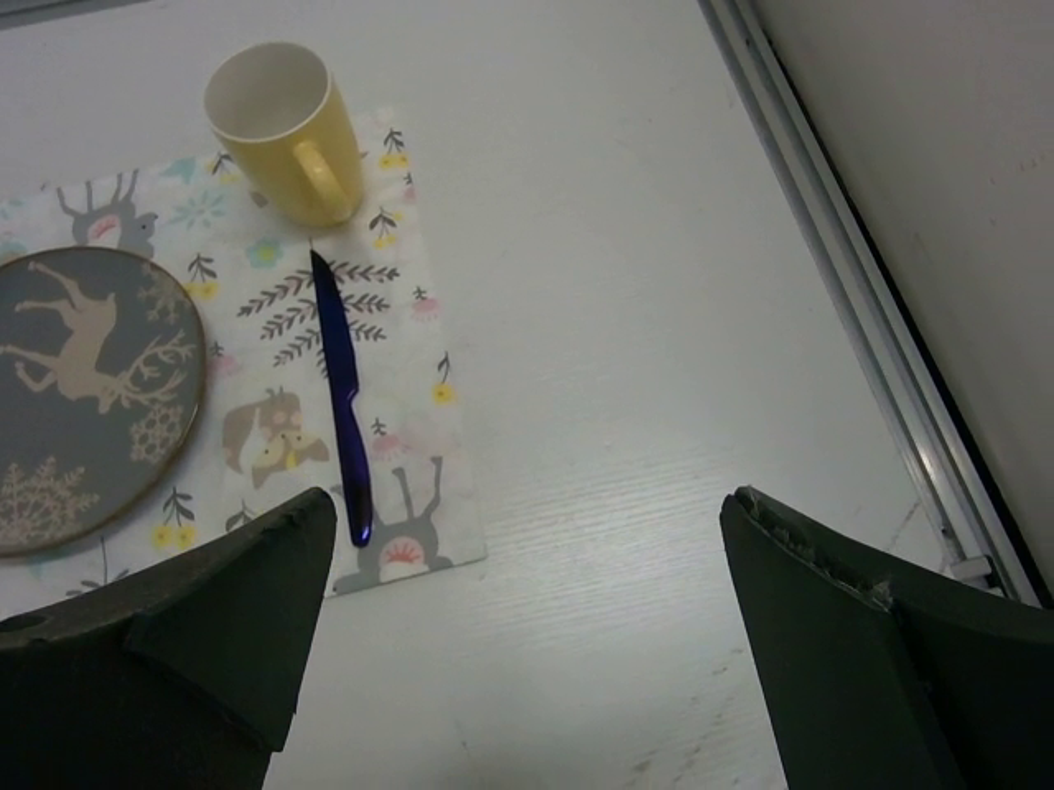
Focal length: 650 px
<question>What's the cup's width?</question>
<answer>7 cm.</answer>
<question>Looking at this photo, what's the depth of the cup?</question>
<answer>43 cm.</answer>
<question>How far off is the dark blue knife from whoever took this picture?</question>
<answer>43 cm.</answer>
